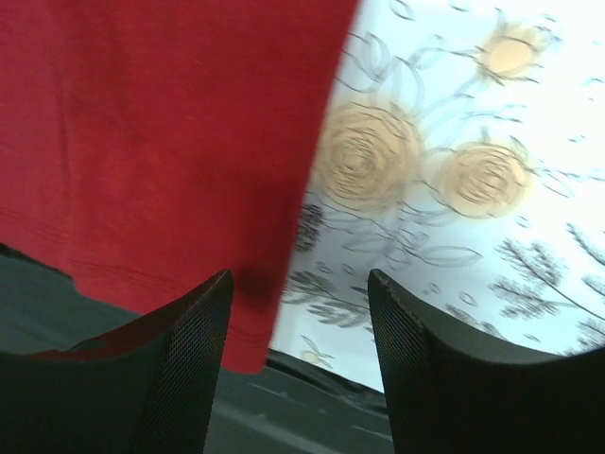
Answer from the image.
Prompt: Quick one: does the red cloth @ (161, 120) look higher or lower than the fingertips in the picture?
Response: higher

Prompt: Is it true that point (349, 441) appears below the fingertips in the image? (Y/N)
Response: Y

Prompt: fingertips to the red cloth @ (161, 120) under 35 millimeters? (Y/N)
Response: N

